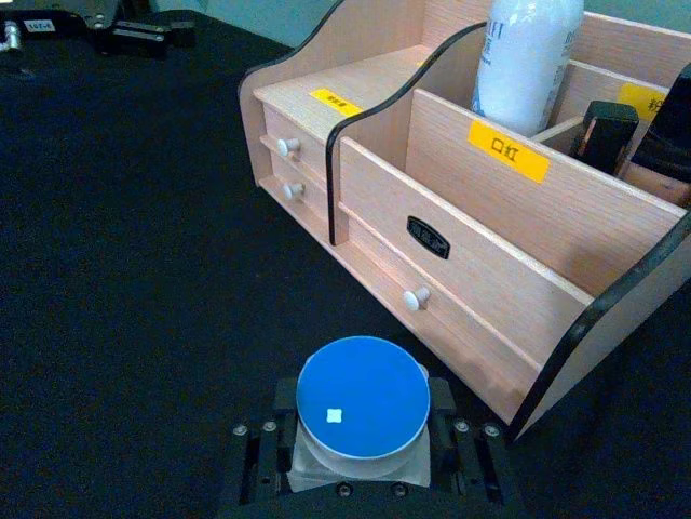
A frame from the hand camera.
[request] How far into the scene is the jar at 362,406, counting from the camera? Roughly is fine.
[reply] 141 millimetres, roughly.
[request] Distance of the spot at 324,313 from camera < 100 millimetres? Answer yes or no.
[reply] No.
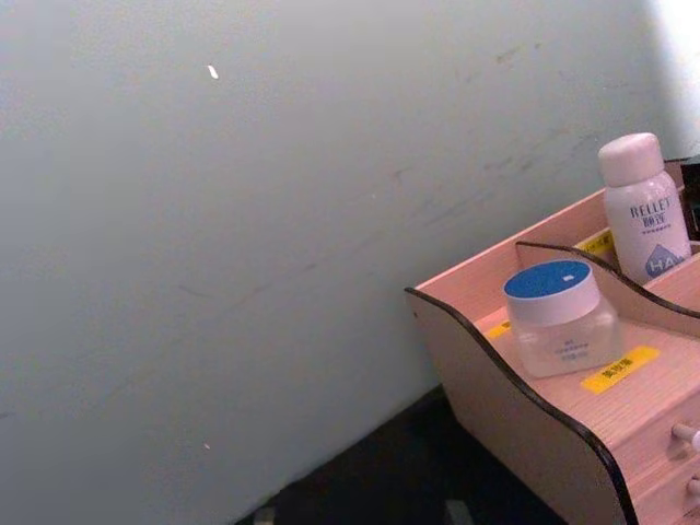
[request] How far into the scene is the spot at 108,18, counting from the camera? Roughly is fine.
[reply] 346 millimetres, roughly.
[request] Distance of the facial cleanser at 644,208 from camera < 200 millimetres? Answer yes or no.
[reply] No.
